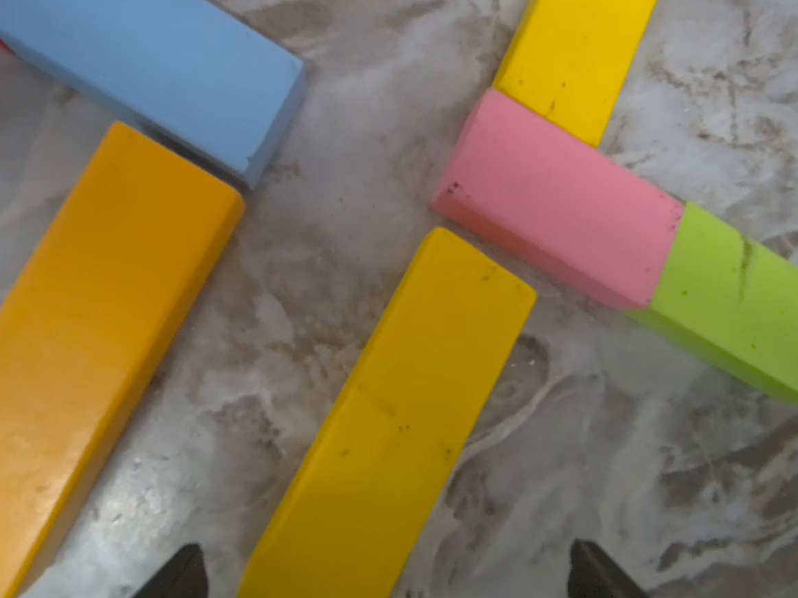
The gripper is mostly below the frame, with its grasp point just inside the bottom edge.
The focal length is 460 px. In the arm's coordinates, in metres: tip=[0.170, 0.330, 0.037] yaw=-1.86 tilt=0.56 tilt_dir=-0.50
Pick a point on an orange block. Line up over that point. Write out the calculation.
Orange block: pixel (48, 367)
Going straight down, the gripper lands at: (389, 553)
Offset right in the image ≈ -0.070 m
Offset up in the image ≈ 0.038 m
Image right, in the arm's axes = (cos(yaw), sin(yaw)) = (cos(-1.86), sin(-1.86)) = (-0.285, -0.958)
Image up, in the arm's axes = (-sin(yaw), cos(yaw)) = (0.958, -0.285)
Move = offset right · image right + offset up · image up = -0.070 · (-0.285, -0.958) + 0.038 · (0.958, -0.285) = (0.056, 0.056) m
Target = tip + move = (0.170, 0.330) + (0.056, 0.056) = (0.226, 0.386) m
Length of the move = √(0.056² + 0.056²) = 0.079 m
Already lined up (within 0.02 m)? 0.079 ≥ 0.02, so no
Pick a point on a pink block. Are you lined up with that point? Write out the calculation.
Pink block: pixel (553, 196)
Going straight down, the gripper lands at: (389, 553)
Offset right in the image ≈ 0.040 m
Offset up in the image ≈ 0.077 m
Image right, in the arm's axes = (cos(yaw), sin(yaw)) = (cos(-1.86), sin(-1.86)) = (-0.285, -0.958)
Image up, in the arm's axes = (-sin(yaw), cos(yaw)) = (0.958, -0.285)
Move = offset right · image right + offset up · image up = 0.040 · (-0.285, -0.958) + 0.077 · (0.958, -0.285) = (0.062, -0.060) m
Target = tip + move = (0.170, 0.330) + (0.062, -0.060) = (0.232, 0.270) m
Length of the move = √(0.062² + (-0.060)²) = 0.086 m
Lined up (within 0.02 m)? 0.086 ≥ 0.02, so no
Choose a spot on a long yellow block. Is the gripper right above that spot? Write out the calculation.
Long yellow block: pixel (384, 446)
Going straight down, the gripper lands at: (389, 553)
Offset right in the image ≈ -0.001 m
Offset up in the image ≈ 0.023 m
Image right, in the arm's axes = (cos(yaw), sin(yaw)) = (cos(-1.86), sin(-1.86)) = (-0.285, -0.958)
Image up, in the arm's axes = (-sin(yaw), cos(yaw)) = (0.958, -0.285)
Move = offset right · image right + offset up · image up = -0.001 · (-0.285, -0.958) + 0.023 · (0.958, -0.285) = (0.022, -0.006) m
Target = tip + move = (0.170, 0.330) + (0.022, -0.006) = (0.192, 0.324) m
Length of the move = √(0.022² + (-0.006)²) = 0.023 m
Lined up (within 0.02 m)? 0.023 ≥ 0.02, so no
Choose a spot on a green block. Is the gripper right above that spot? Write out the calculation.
Green block: pixel (753, 304)
Going straight down, the gripper lands at: (389, 553)
Offset right in the image ≈ 0.097 m
Offset up in the image ≈ 0.054 m
Image right, in the arm's axes = (cos(yaw), sin(yaw)) = (cos(-1.86), sin(-1.86)) = (-0.285, -0.958)
Image up, in the arm's axes = (-sin(yaw), cos(yaw)) = (0.958, -0.285)
Move = offset right · image right + offset up · image up = 0.097 · (-0.285, -0.958) + 0.054 · (0.958, -0.285) = (0.024, -0.108) m
Target = tip + move = (0.170, 0.330) + (0.024, -0.108) = (0.194, 0.222) m
Length of the move = √(0.024² + (-0.108)²) = 0.111 m
Lined up (within 0.02 m)? 0.111 ≥ 0.02, so no
